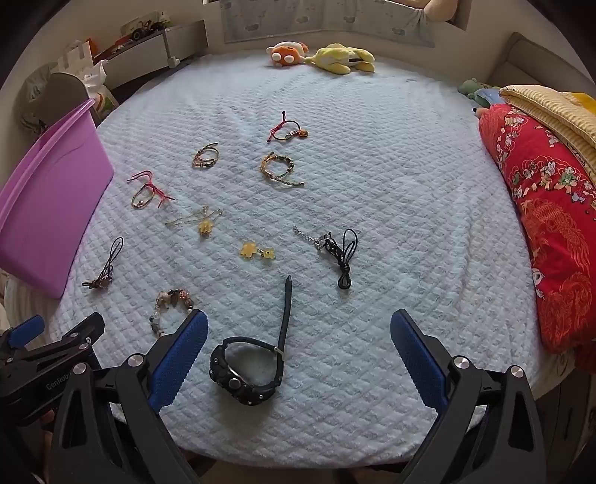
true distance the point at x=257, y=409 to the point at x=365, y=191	12.4 inches.
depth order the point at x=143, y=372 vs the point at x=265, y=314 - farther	The point at x=265, y=314.
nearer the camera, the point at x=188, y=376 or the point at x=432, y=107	The point at x=188, y=376.
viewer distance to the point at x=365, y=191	12.7 inches.
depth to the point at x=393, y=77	25.9 inches.
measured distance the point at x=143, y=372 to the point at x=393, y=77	41.5 inches.
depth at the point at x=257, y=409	7.3 inches.
